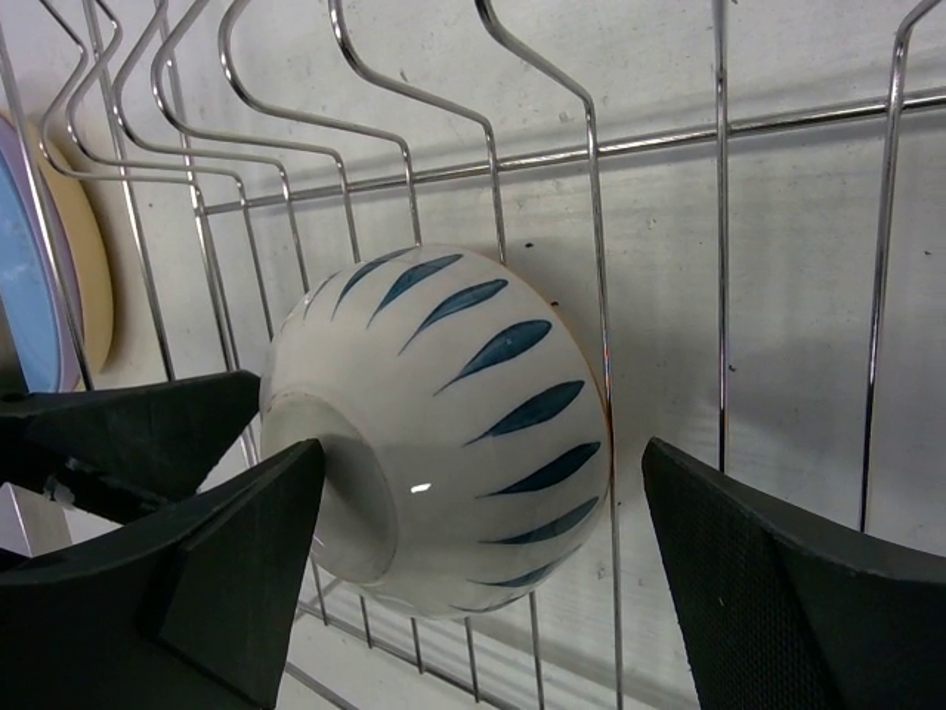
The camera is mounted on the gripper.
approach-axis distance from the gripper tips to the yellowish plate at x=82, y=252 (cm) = 19.0
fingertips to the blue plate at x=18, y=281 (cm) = 44.9
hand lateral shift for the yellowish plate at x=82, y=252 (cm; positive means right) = -24.1
